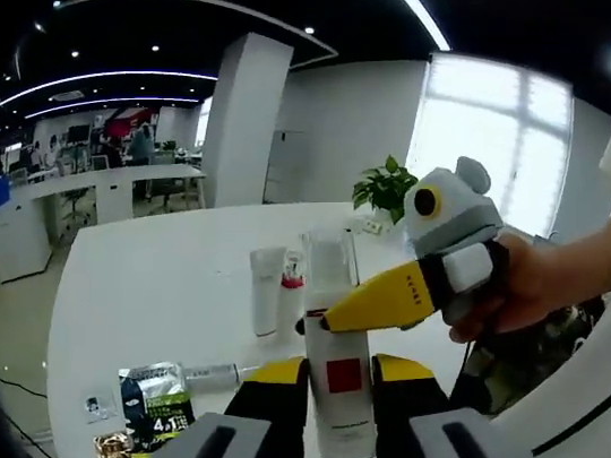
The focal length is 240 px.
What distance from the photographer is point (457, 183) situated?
0.509 feet

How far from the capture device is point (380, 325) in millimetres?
85

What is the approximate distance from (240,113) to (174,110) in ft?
13.55

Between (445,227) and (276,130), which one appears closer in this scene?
(445,227)

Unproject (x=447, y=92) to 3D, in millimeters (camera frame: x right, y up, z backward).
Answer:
(1466, 1546, -1949)

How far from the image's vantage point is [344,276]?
10.9 cm

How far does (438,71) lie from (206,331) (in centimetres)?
302.5

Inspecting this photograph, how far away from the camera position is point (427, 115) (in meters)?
2.17

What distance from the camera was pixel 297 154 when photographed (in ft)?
11.36

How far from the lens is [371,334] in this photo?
0.45m

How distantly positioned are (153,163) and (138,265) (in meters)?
3.27

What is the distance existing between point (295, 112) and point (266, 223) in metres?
2.98

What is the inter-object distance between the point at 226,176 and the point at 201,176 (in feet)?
1.64

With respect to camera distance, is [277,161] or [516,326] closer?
[516,326]

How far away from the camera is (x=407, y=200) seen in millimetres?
194

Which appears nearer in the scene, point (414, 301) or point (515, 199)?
point (414, 301)

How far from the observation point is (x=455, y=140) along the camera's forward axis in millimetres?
1990

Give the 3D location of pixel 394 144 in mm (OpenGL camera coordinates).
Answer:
(973, 979, -2452)

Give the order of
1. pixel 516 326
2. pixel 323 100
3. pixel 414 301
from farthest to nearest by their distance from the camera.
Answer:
1. pixel 323 100
2. pixel 516 326
3. pixel 414 301

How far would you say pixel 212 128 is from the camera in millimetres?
2675

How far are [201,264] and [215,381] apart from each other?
15.84 inches

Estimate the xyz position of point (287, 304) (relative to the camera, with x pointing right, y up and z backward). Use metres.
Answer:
(-0.031, -0.124, -0.381)

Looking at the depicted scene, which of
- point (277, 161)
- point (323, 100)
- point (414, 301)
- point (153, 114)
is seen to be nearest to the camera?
point (414, 301)
